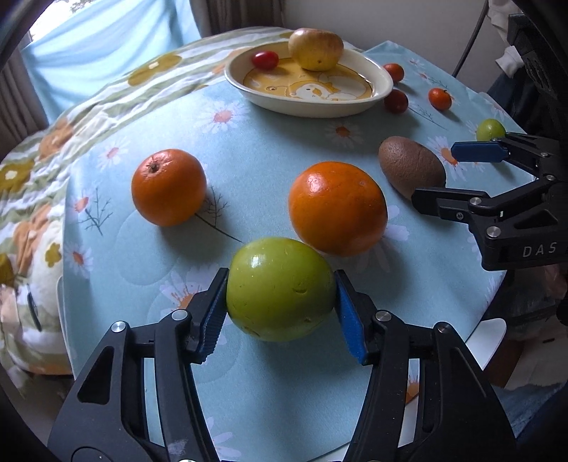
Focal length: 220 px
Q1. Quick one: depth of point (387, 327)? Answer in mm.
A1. 65 mm

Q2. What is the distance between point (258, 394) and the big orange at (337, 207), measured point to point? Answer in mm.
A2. 119 mm

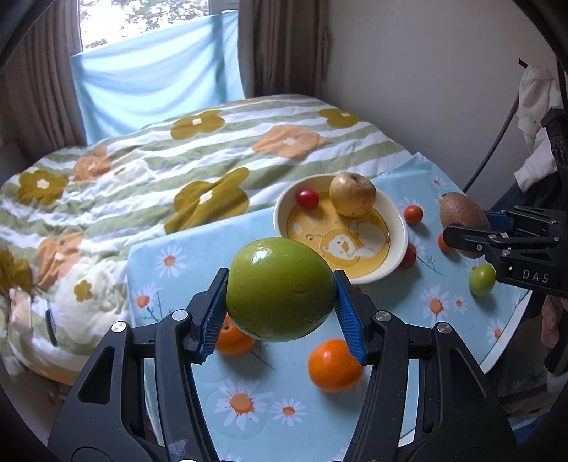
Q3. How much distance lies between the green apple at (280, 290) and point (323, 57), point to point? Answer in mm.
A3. 1542 mm

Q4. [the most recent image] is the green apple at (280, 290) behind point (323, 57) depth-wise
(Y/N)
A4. N

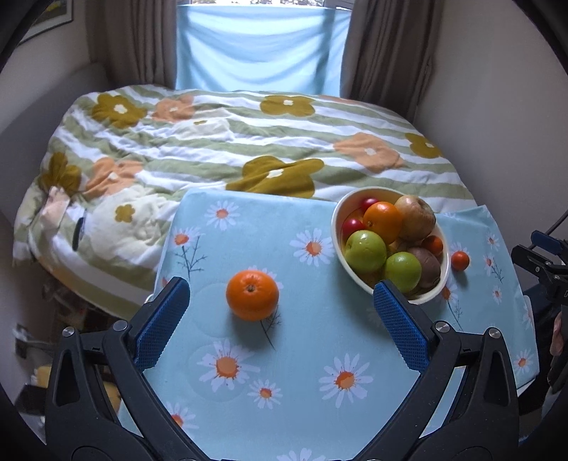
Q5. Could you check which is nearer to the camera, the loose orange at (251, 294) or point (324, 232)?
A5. The loose orange at (251, 294)

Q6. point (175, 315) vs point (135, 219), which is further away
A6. Point (135, 219)

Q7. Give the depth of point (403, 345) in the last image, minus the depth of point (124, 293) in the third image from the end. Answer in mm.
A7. -55 mm

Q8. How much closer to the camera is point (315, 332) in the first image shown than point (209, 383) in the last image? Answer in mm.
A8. 57 mm

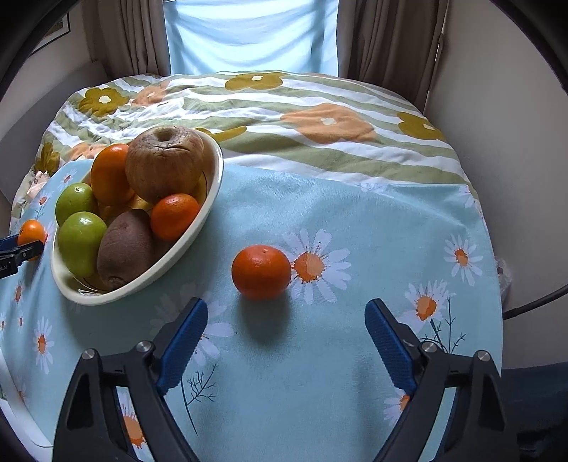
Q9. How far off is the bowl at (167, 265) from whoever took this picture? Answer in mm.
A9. 121 mm

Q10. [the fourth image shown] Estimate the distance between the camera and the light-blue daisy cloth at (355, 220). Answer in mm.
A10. 176 mm

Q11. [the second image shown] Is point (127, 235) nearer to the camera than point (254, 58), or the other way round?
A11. Point (127, 235)

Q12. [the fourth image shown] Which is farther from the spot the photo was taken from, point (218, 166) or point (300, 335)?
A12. Point (218, 166)

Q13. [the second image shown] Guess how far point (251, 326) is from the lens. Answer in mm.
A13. 83 mm

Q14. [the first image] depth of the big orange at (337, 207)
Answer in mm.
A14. 103 mm

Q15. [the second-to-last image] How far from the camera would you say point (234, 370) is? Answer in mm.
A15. 190 mm

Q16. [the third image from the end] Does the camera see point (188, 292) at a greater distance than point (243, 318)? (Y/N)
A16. Y

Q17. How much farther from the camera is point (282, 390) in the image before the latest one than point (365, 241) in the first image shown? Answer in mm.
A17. 70 mm

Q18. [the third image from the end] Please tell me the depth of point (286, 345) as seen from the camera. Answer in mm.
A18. 220 mm

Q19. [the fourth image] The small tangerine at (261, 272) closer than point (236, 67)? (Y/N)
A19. Y

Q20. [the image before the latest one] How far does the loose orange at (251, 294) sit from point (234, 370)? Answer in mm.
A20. 93 mm

